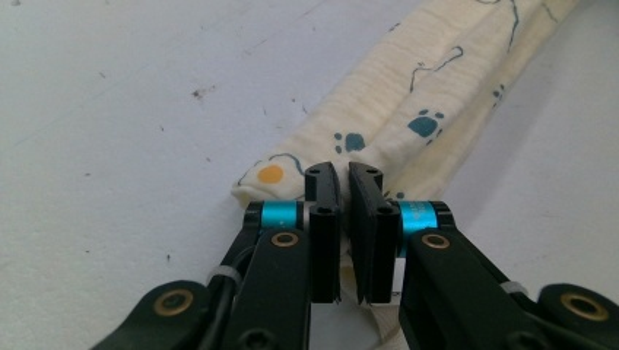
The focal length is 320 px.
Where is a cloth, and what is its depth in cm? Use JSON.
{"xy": [399, 120], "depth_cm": 14.5}
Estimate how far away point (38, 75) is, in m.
0.176
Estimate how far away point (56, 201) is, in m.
0.138
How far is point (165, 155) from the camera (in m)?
0.151
